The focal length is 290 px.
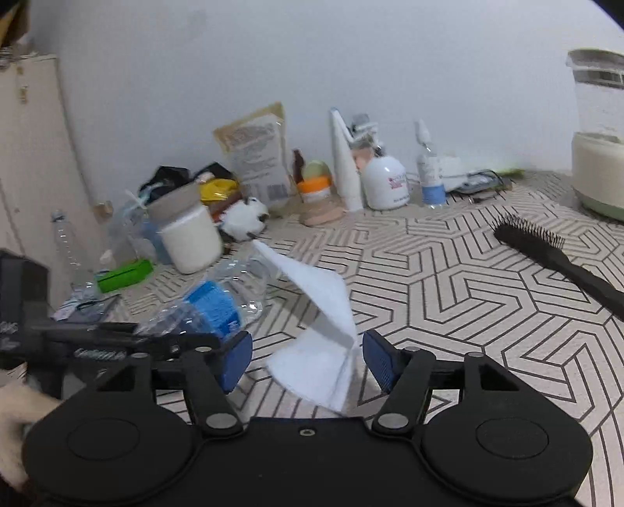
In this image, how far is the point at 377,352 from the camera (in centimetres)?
11.2

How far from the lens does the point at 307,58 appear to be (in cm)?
52.7

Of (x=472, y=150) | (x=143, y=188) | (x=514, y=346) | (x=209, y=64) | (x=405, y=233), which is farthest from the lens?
(x=143, y=188)

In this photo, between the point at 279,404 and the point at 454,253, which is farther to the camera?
the point at 454,253

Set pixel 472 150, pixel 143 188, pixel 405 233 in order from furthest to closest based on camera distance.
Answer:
pixel 143 188
pixel 472 150
pixel 405 233

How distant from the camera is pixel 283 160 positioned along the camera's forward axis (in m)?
0.535

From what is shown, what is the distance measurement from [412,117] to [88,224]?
3.907 ft

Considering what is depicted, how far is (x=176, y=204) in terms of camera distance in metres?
0.401

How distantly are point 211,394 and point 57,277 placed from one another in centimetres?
115.3

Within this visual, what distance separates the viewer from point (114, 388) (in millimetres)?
66

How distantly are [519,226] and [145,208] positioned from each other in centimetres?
51.6

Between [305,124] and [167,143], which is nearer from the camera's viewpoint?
[305,124]

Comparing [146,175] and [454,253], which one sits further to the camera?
[146,175]

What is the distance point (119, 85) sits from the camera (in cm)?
65.5

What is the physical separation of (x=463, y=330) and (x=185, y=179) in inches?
28.86

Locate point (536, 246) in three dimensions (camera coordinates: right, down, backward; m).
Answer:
(0.229, -0.025, -0.221)

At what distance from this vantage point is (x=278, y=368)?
0.204 metres

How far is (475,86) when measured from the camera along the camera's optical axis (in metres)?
0.437

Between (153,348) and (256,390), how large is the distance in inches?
3.08

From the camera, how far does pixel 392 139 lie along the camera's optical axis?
570 millimetres

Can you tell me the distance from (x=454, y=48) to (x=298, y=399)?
0.672 meters

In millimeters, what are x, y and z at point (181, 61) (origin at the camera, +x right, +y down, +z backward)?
(-343, -580, -586)

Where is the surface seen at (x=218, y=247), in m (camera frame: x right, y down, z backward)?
(-0.146, -0.041, -0.468)
